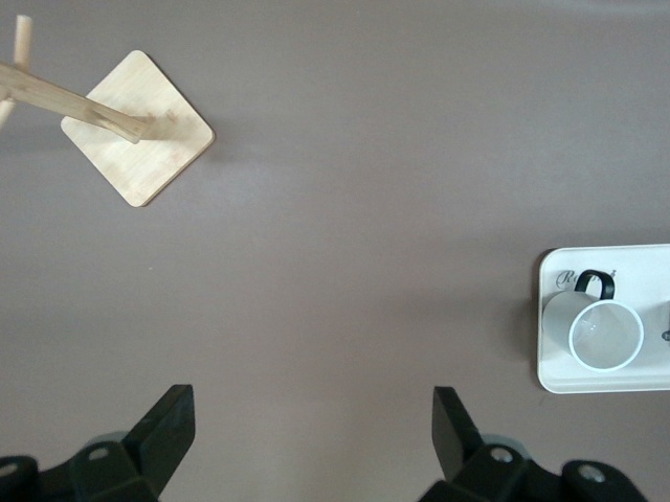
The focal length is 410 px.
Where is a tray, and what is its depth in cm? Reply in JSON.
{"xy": [639, 267], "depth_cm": 58.7}
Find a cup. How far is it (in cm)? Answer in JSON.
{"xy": [599, 329], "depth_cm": 58.2}
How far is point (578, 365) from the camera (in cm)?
60.4
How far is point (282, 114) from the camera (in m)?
0.571
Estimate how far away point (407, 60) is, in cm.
56.0
